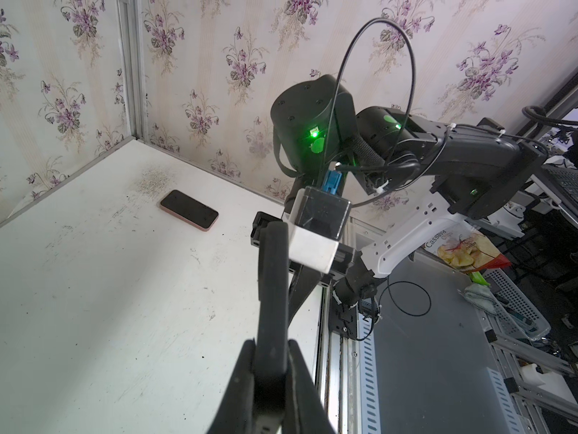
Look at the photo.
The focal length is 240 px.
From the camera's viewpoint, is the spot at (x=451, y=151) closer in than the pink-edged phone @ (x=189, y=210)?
Yes.
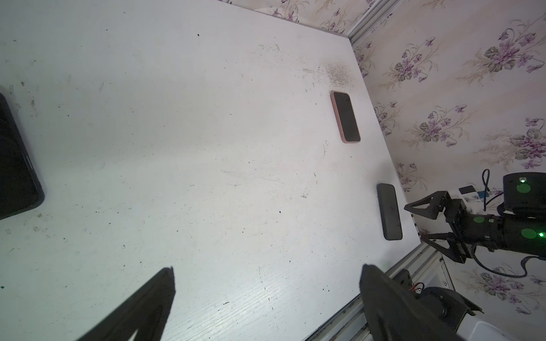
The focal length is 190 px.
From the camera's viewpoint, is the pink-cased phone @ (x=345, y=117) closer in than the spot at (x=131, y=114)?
No.
